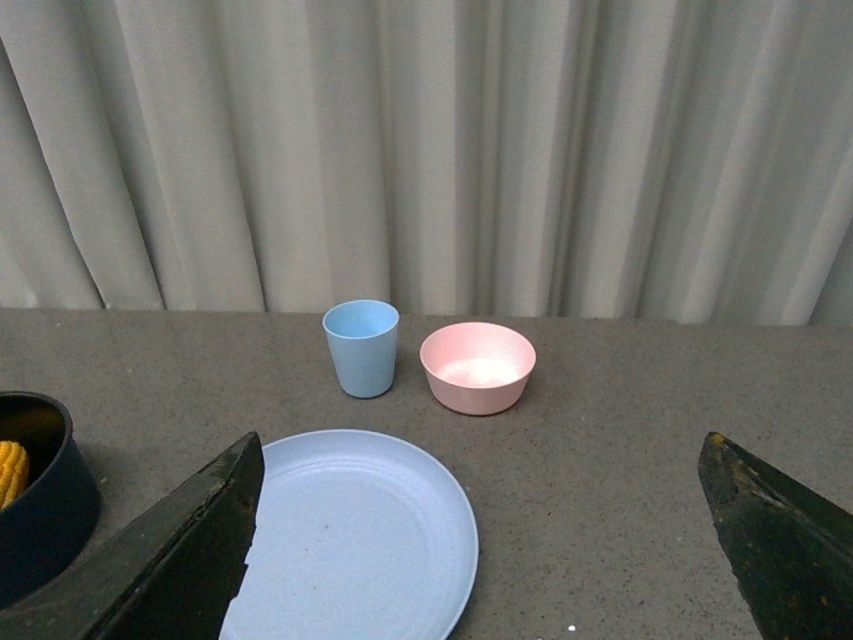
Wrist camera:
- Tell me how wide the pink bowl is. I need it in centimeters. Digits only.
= 11.1
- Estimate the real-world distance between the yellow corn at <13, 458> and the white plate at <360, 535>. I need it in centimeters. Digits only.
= 29.6
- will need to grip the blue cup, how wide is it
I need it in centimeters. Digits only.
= 6.4
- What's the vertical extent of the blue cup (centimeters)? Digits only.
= 8.3
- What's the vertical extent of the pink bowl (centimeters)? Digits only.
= 4.6
